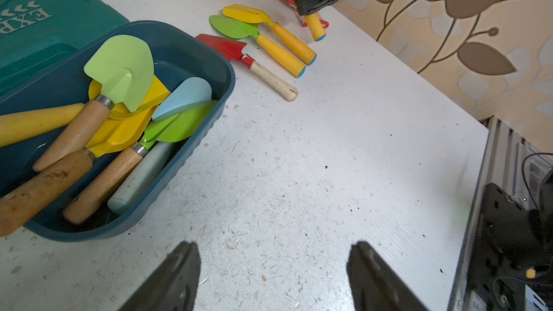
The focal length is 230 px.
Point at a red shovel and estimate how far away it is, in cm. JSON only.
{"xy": [228, 47], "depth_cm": 39.4}
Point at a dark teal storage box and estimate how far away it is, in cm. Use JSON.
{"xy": [175, 55], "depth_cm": 34.8}
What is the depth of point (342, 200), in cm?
32.8
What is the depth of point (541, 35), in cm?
44.6
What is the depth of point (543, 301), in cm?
32.4
